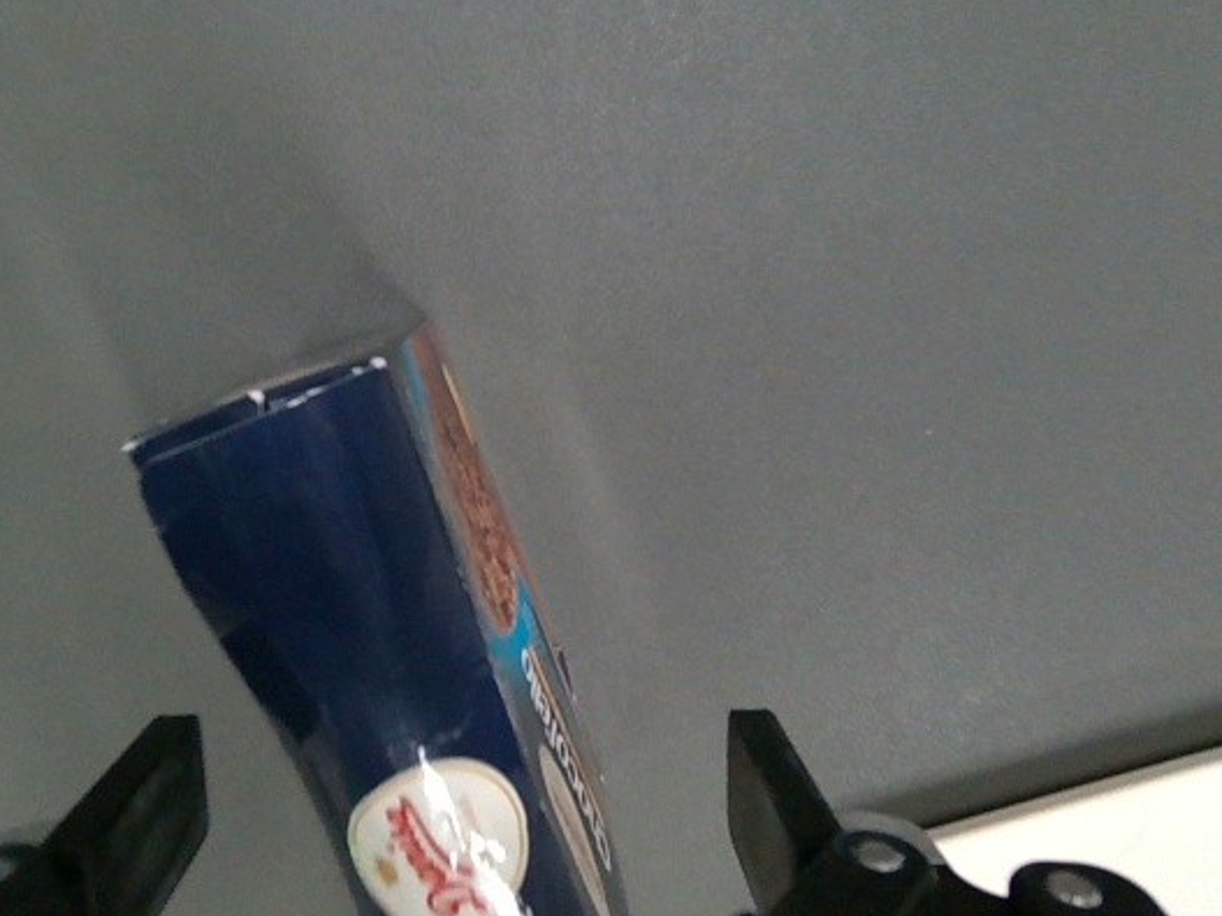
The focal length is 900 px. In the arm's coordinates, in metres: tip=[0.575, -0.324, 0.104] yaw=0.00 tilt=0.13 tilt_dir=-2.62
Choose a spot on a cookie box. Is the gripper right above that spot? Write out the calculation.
Cookie box: pixel (344, 599)
Going straight down, the gripper lands at: (456, 712)
Gap right in the image ≈ -0.009 m
Gap up in the image ≈ 0.036 m
Image right, in the arm's axes = (cos(yaw), sin(yaw)) = (cos(0.00), sin(0.00)) = (1.000, 0.000)
Image up, in the arm's axes = (-sin(yaw), cos(yaw)) = (0.000, 1.000)
Move = gap right · image right + gap up · image up = -0.009 · (1.000, 0.000) + 0.036 · (0.000, 1.000) = (-0.009, 0.036) m
Target = tip + move = (0.575, -0.324) + (-0.009, 0.036) = (0.566, -0.288) m
Length of the move = √((-0.009)² + 0.036²) = 0.037 m
Lined up (within 0.02 m)? 0.037 ≥ 0.02, so no
